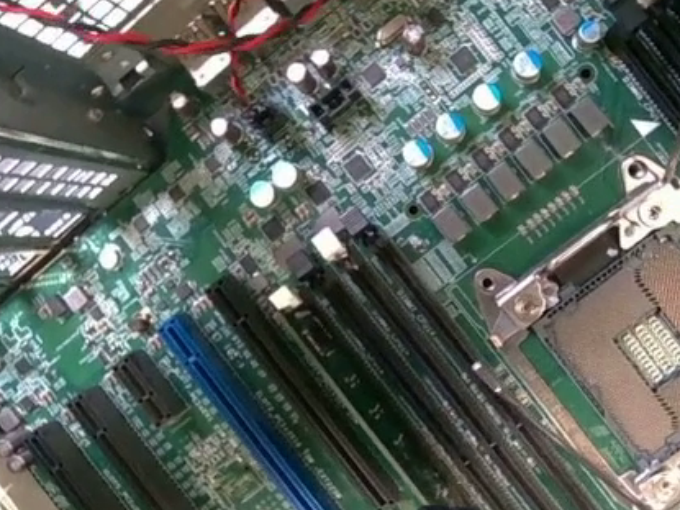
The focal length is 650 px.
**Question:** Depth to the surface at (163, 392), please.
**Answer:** approx. 21.4 centimetres

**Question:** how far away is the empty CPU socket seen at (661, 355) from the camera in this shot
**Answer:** approx. 19.0 centimetres

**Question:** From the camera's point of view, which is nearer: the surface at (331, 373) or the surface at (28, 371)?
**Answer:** the surface at (331, 373)

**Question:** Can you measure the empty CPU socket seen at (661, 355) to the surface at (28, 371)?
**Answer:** approx. 21.0 centimetres

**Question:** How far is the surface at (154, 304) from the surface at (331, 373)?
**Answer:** approx. 6.7 centimetres

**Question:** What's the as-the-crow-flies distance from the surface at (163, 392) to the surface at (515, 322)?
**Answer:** approx. 11.6 centimetres

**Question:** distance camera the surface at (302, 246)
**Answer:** approx. 20.5 centimetres

